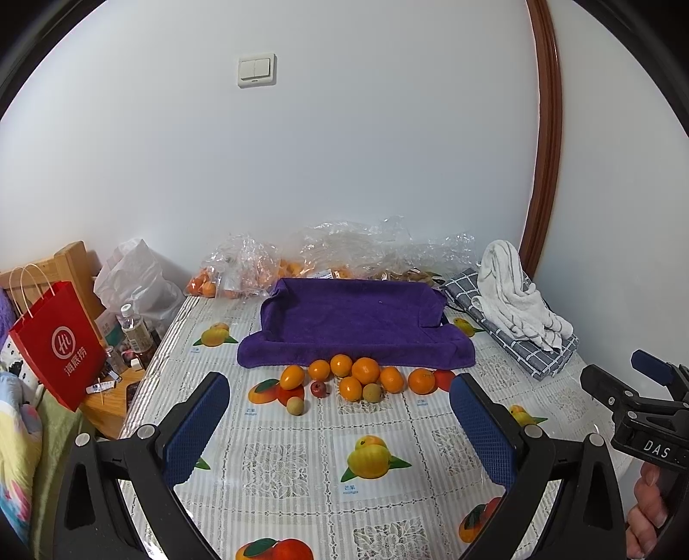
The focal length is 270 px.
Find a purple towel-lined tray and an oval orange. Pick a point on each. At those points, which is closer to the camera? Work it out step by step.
Purple towel-lined tray: pixel (312, 319), depth ~ 50.5 cm
Oval orange: pixel (367, 370), depth ~ 36.8 cm
Comparison: 36.8 < 50.5
Closer to the camera: oval orange
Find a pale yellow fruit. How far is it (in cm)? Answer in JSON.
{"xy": [369, 462], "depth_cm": 27.3}
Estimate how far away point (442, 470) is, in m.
0.258
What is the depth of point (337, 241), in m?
0.610
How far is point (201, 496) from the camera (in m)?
0.212
